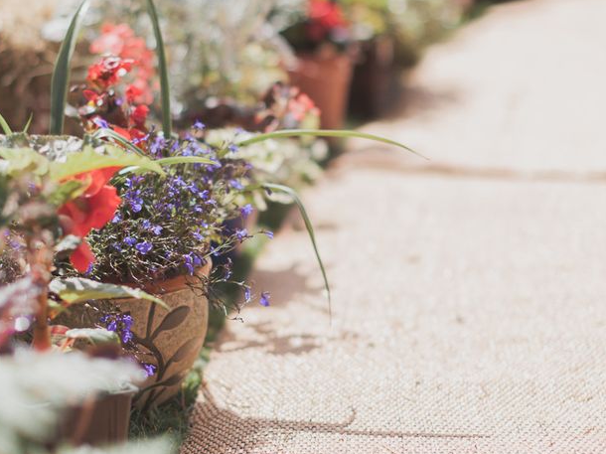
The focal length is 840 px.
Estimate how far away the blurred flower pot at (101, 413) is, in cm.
158.8
